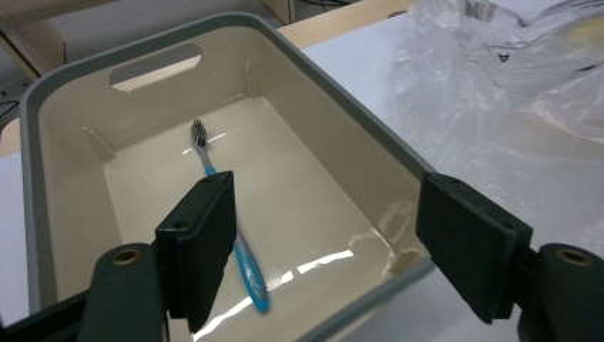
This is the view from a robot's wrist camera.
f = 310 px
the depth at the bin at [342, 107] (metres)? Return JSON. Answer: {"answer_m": 0.208}
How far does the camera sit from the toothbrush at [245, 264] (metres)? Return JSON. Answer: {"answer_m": 0.216}
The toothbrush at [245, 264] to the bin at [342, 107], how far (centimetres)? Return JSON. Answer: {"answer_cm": 12.7}
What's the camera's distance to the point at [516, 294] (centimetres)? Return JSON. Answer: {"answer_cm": 6.7}
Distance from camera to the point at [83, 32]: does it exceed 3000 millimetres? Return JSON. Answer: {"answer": false}
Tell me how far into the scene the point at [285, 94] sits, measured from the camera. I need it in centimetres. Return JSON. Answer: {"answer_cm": 28.0}
